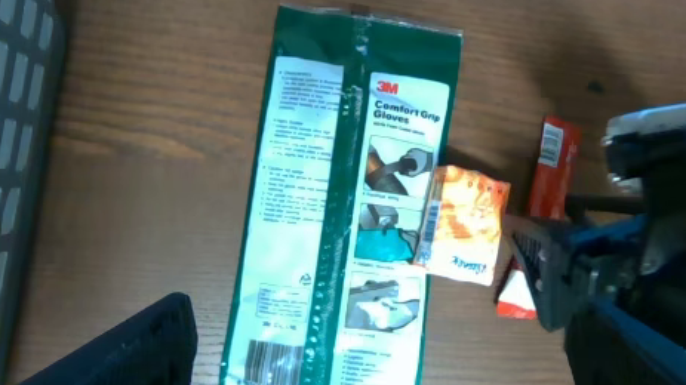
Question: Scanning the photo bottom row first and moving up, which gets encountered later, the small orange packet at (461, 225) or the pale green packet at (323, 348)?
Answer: the small orange packet

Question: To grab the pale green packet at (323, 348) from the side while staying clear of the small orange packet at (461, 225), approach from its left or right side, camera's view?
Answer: left

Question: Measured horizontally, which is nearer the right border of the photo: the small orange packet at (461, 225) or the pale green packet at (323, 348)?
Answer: the small orange packet

